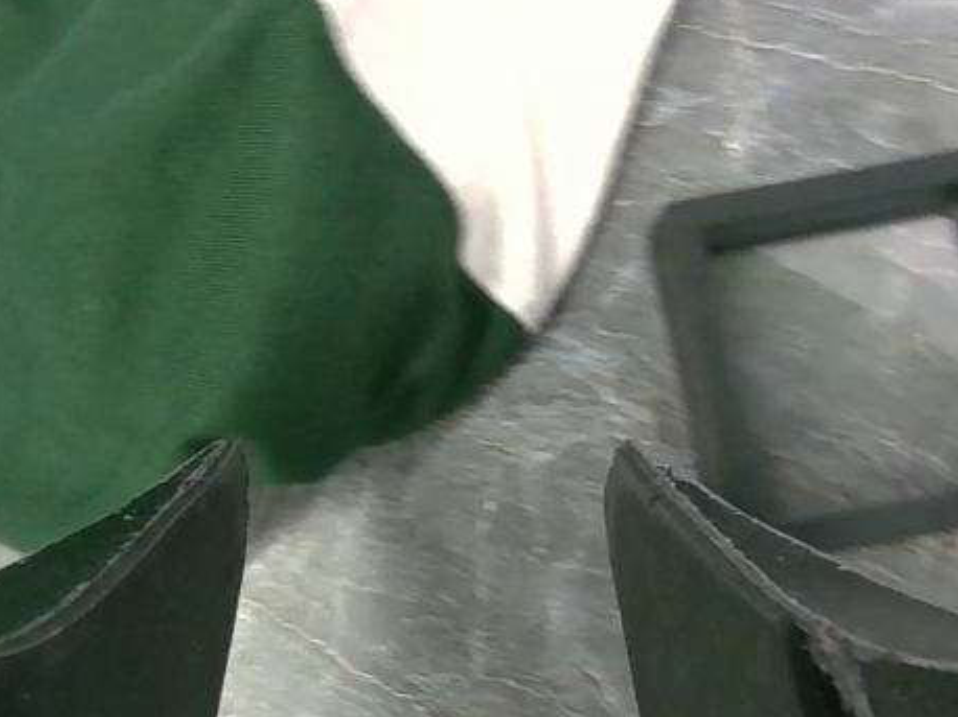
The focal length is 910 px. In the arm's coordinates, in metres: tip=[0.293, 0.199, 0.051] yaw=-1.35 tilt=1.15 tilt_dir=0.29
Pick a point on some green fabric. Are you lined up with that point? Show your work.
Green fabric: at (5, 222)
Going straight down, the gripper lands at: (455, 487)
Offset right in the picture ≈ -0.082 m
Offset up in the picture ≈ 0.047 m
Picture right, in the arm's axes = (cos(yaw), sin(yaw)) = (cos(-1.35), sin(-1.35)) = (0.219, -0.976)
Picture up, in the arm's axes = (-sin(yaw), cos(yaw)) = (0.976, 0.219)
Move = offset right · picture right + offset up · picture up = -0.082 · (0.219, -0.976) + 0.047 · (0.976, 0.219) = (0.028, 0.090) m
Target = tip + move = (0.293, 0.199) + (0.028, 0.090) = (0.321, 0.289) m
Distance to move = √(0.028² + 0.090²) = 0.094 m
Lined up (within 0.02 m)? 0.094 ≥ 0.02, so no
